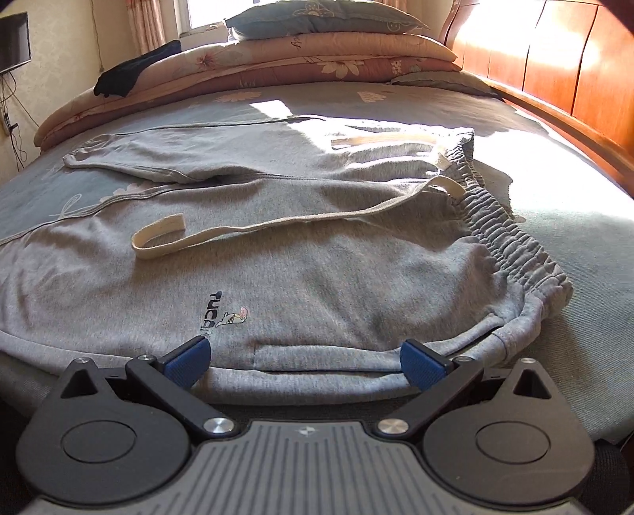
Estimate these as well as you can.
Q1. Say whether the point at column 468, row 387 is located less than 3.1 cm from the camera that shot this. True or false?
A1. False.

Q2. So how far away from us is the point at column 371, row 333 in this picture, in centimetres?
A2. Approximately 16.9 cm.

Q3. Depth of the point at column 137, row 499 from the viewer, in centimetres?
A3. Approximately 3.2 cm.

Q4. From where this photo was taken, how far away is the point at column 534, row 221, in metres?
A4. Approximately 0.237 m.

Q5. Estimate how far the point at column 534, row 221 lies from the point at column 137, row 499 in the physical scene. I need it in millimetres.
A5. Approximately 347 mm.

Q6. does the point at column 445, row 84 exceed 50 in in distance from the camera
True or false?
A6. False.

